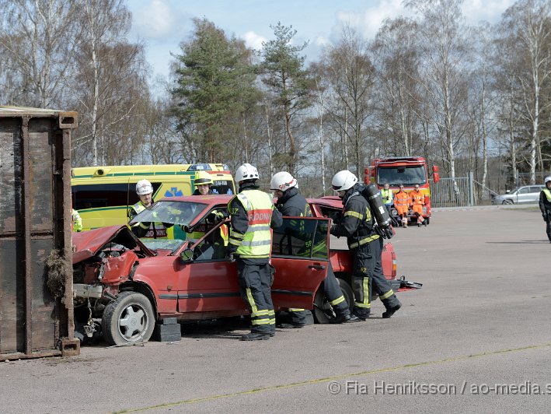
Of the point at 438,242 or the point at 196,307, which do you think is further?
the point at 438,242

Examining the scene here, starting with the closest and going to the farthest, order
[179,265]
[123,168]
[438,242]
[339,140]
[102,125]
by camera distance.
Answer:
[179,265]
[123,168]
[438,242]
[102,125]
[339,140]

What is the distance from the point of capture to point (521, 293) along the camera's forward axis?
38.5 ft

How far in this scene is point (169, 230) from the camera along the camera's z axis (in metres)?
9.21

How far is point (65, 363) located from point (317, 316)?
3.52 m

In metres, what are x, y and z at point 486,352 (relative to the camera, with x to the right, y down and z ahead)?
(2.04, 1.41, 7.51)

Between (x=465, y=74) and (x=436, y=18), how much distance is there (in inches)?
263

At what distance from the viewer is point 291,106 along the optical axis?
55859 millimetres

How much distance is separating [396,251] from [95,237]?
40.7 feet

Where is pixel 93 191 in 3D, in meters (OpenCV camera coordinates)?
(-4.34, -0.36, 18.50)

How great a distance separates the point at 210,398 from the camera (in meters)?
5.99

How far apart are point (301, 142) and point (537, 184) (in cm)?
1849

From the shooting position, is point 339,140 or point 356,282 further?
point 339,140

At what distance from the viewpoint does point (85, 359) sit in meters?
7.47

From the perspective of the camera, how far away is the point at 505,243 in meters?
21.3

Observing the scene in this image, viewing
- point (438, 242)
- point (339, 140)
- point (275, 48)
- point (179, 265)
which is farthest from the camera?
point (339, 140)

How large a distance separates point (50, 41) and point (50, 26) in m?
0.69

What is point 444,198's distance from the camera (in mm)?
46202

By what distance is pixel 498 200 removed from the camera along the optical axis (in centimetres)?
4877

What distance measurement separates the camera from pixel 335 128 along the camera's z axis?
65244 mm

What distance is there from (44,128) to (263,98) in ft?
163

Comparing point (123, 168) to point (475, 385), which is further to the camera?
point (123, 168)

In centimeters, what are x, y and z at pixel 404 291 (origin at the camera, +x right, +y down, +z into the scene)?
(194, 127, 1170)
